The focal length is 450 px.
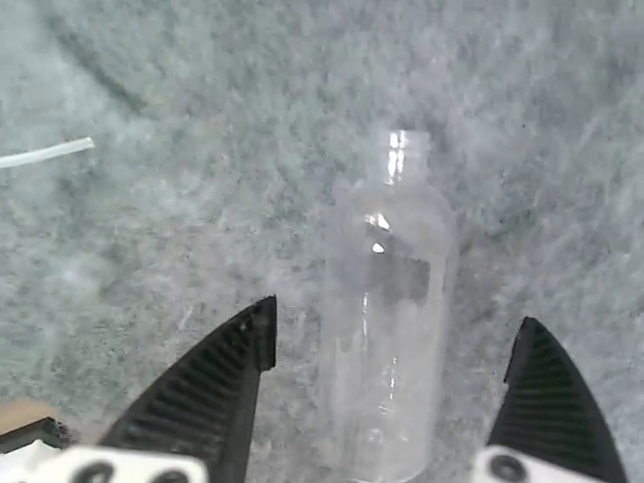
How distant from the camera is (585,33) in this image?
0.16m

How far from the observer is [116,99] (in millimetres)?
146

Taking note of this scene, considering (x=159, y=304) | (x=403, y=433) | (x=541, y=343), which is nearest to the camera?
(x=541, y=343)

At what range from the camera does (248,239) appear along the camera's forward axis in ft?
0.54

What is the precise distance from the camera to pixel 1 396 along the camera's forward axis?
0.17 meters

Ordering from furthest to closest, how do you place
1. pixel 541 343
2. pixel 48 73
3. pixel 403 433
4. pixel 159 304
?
pixel 403 433, pixel 159 304, pixel 48 73, pixel 541 343

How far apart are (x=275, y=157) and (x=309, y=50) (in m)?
0.04

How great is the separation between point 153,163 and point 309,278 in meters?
0.07

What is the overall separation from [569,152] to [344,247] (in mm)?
92

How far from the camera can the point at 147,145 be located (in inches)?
5.95

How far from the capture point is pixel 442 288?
0.595 feet

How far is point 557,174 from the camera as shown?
0.17m

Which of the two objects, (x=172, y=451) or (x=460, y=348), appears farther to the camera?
(x=460, y=348)

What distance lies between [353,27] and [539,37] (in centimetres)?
6.6

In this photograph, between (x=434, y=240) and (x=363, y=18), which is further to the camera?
(x=434, y=240)

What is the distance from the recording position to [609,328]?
198mm

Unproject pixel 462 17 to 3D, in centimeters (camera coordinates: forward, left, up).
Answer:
(15.4, -4.4, 7.6)

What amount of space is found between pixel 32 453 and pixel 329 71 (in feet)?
0.58

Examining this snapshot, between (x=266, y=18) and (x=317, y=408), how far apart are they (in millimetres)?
148

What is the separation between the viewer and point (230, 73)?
150 mm

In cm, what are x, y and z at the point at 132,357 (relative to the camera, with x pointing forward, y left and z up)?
(17.2, 7.5, -4.4)

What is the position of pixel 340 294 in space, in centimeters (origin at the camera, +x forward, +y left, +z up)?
(17.6, -0.3, -2.0)

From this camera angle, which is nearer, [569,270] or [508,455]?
[508,455]
